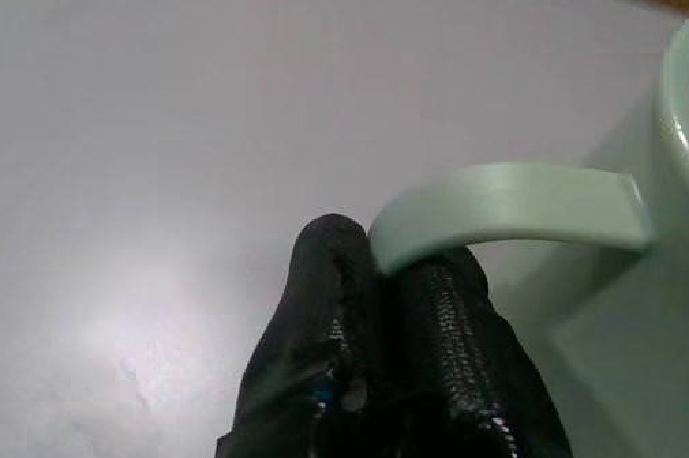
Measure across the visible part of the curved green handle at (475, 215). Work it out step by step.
Actual span ≈ 3.8 cm
Edges: (372, 225), (642, 200)
Apparent span = √((642 - 372)² + (225 - 200)²) = 271 px
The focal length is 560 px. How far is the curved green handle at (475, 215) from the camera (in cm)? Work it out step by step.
Distance = focal length × actual span / apparent span = 560 × 3.8 / 271 = 7.9 cm
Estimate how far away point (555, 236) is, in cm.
7.5
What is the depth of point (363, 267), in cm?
7.6
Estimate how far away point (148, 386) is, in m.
0.14
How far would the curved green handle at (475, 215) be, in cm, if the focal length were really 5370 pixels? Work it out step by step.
Distance = focal length × actual span / apparent span = 5370 × 3.8 / 271 = 75.3 cm
